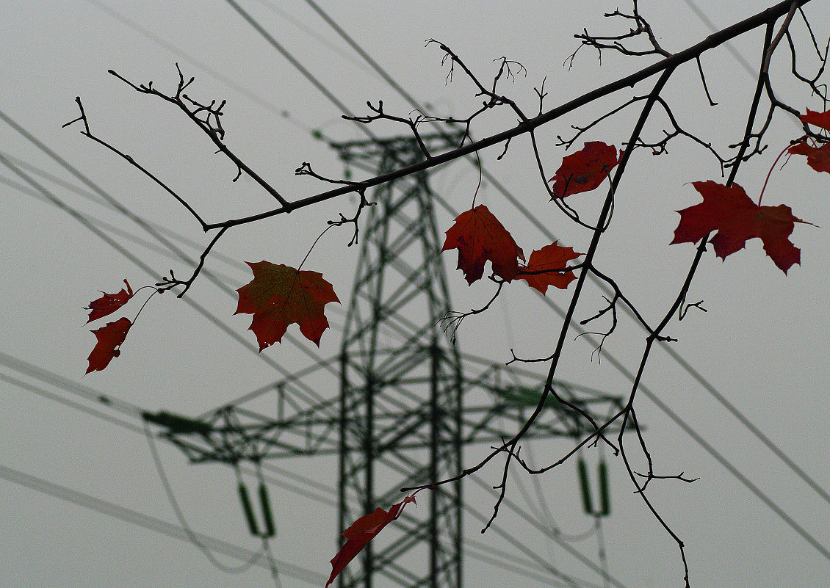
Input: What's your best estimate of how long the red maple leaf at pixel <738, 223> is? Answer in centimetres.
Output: 12.0 centimeters
